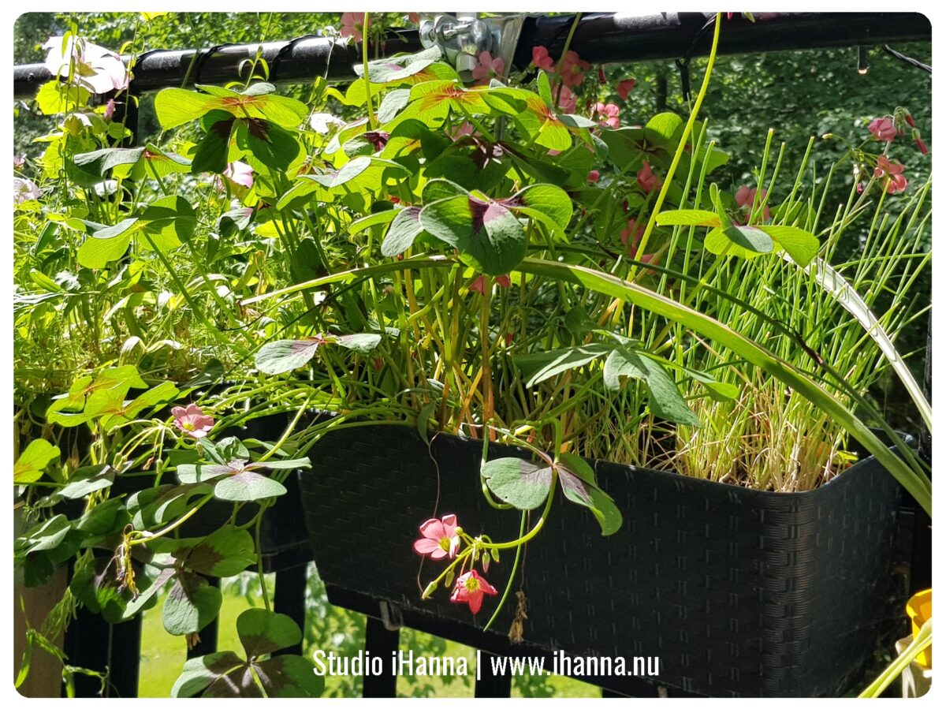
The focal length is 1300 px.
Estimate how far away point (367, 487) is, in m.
1.090
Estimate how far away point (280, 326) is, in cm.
119.0
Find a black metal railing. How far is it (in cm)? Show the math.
Pixel: (536, 32)
Endpoints: (13, 79), (927, 19)
Span in pixels = sqrt((927 - 13)**2 + (79 - 19)**2) = 916 px
Physical span ~ 82.7 cm
Distance from the camera = focal length * physical span / span in pixels = 1300 * 82.7 / 916 = 117.4 cm
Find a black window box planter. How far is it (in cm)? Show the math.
Pixel: (629, 580)
Endpoints: (307, 519), (889, 604)
Span in pixels = sqrt((889 - 307)**2 + (604 - 519)**2) = 588 px
Physical span ~ 44.3 cm
Distance from the camera = focal length * physical span / span in pixels = 1300 * 44.3 / 588 = 97.9 cm
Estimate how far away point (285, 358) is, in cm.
97.6
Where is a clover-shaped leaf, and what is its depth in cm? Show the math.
Pixel: (255, 666)
Endpoints: (175, 682), (307, 660)
Span in pixels = sqrt((307 - 175)**2 + (682 - 660)**2) = 134 px
Physical span ~ 9.7 cm
Distance from the camera = focal length * physical span / span in pixels = 1300 * 9.7 / 134 = 94.1 cm
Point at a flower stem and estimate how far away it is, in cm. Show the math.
Pixel: (678, 147)
Endpoints: (631, 279), (722, 14)
Span in pixels = sqrt((722 - 631)**2 + (279 - 14)**2) = 280 px
Physical span ~ 21.2 cm
Distance from the camera = focal length * physical span / span in pixels = 1300 * 21.2 / 280 = 98.4 cm
